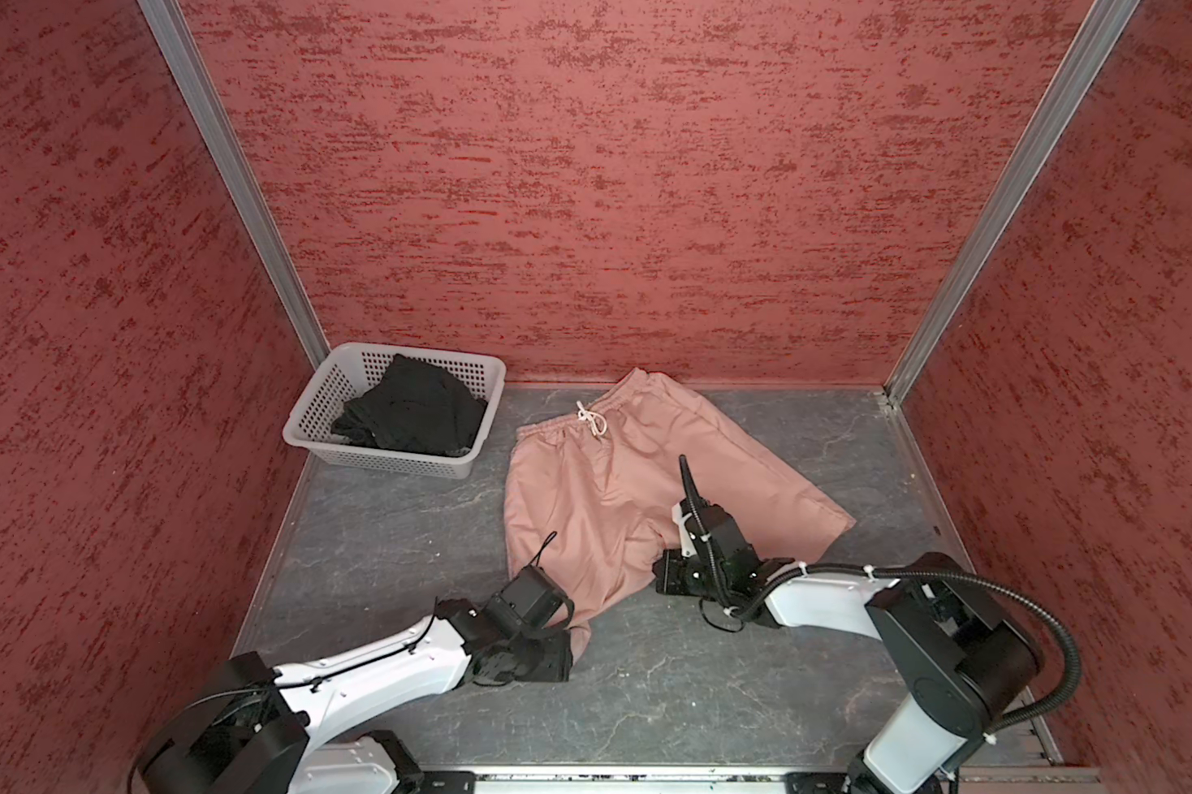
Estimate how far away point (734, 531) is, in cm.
75.3
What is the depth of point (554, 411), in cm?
119.9
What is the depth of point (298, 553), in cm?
100.0
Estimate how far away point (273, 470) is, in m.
1.04
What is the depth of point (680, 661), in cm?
88.0
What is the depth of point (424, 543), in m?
1.00
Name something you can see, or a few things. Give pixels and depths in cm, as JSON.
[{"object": "white plastic basket", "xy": [343, 372], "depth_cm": 116.0}, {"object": "black shorts", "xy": [398, 411], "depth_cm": 108.0}]
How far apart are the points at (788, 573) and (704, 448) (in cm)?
48.8
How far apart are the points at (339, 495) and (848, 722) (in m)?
0.90
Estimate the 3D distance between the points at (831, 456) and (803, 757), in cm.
54.8
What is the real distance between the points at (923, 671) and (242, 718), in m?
0.55
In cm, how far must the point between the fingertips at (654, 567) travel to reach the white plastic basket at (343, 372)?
71.4
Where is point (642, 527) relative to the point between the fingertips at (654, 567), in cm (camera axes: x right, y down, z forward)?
-1.7, -6.0, 3.1
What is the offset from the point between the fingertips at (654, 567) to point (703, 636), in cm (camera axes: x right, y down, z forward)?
6.9, 9.7, -5.1
